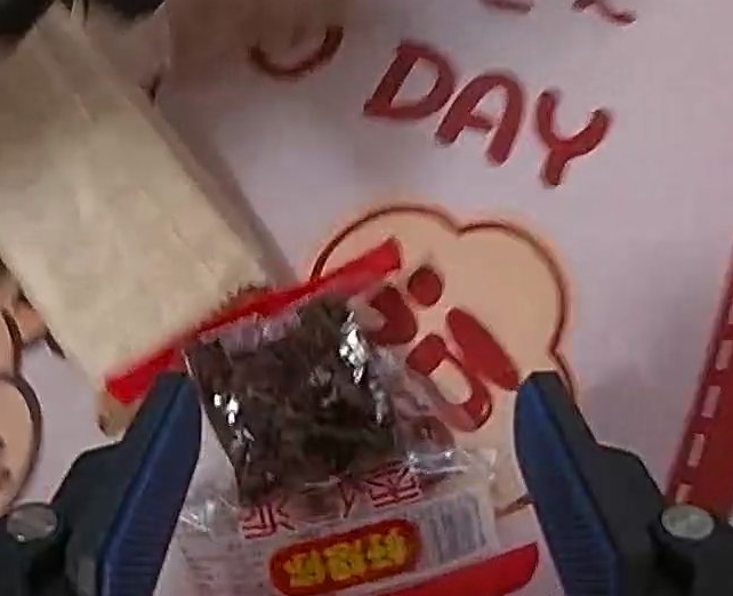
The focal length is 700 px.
Quick one: depth of point column 307, row 16?
About 7.9 inches.
From the camera's point of view, is the cream box near column 81, row 161 more than 10 inches away? Write 1 for yes and 0 for no.
0
does point column 25, row 481 sit further than 4 inches away from the lens
Write 1 for yes and 0 for no.
1
Which object has the greater depth, point column 61, row 278 or point column 586, row 506?
Point column 61, row 278, it's more distant.
What depth would a depth sensor at the camera report for point column 75, row 489?
Roughly 3.6 inches from the viewpoint.
